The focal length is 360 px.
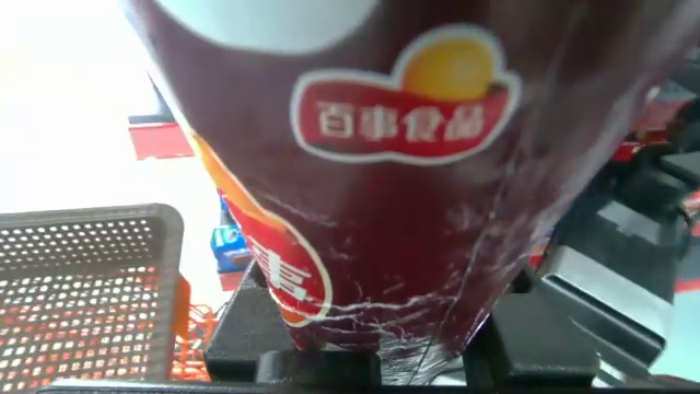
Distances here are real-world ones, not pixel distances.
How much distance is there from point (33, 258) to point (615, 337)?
0.634 meters

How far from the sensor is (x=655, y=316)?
0.394 metres

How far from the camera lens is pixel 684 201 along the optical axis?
0.446 meters

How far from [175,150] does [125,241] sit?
112mm

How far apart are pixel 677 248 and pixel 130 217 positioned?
64.0cm

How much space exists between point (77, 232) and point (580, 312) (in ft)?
1.832

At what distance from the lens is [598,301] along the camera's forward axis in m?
0.402

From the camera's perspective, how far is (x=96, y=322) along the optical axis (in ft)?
1.218

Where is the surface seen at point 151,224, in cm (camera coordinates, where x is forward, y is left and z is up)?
(37.8, 21.2, -2.6)

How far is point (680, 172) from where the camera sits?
41.5 cm

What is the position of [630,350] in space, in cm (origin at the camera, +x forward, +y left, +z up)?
(38.8, -30.5, -16.4)

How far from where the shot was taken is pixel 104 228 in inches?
14.59

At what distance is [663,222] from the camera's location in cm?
45.9

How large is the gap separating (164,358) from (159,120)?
0.241 metres

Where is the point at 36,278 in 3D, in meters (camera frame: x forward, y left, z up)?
(0.383, 0.339, -0.084)

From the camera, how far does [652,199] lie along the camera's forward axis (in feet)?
1.478

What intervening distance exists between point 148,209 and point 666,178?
1.958ft

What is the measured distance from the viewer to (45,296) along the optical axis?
1.230 feet
